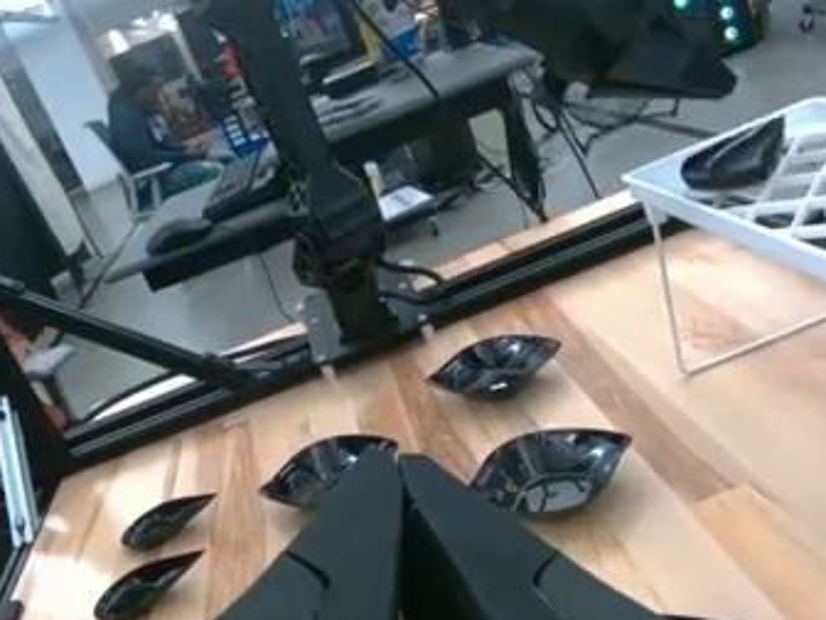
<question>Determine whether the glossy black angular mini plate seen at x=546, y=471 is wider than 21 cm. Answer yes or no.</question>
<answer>No.</answer>
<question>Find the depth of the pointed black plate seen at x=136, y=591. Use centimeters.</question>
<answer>60.6 cm.</answer>
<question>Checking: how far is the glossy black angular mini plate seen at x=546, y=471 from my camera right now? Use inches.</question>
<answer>20.4 in.</answer>
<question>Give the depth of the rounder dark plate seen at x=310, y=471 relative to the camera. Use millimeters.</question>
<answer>636 mm.</answer>
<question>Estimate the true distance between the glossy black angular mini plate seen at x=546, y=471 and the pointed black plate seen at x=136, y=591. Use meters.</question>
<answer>0.319 m.</answer>
